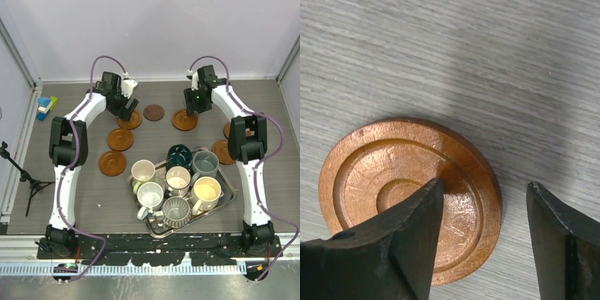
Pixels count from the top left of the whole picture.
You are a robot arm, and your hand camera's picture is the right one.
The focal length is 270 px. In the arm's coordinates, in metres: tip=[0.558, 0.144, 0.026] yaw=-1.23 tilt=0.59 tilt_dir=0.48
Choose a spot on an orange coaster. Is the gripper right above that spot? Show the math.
Orange coaster: pixel (365, 175)
Going straight down, the gripper lands at: (484, 186)
Offset right in the picture ~ -0.067 m
Offset up in the picture ~ 0.005 m
Picture right, in the arm's axes = (cos(yaw), sin(yaw)) = (cos(-1.23), sin(-1.23)) = (0.334, -0.942)
Picture up, in the arm's axes = (-sin(yaw), cos(yaw)) = (0.942, 0.334)
Move = offset right * picture right + offset up * picture up = -0.067 * (0.334, -0.942) + 0.005 * (0.942, 0.334) = (-0.018, 0.065) m
New position = tip + move = (0.558, 0.144) + (-0.018, 0.065) = (0.540, 0.209) m
Distance to move = sqrt((-0.018)**2 + 0.065**2) = 0.067 m
Lined up (within 0.02 m)? 0.067 >= 0.02, so no
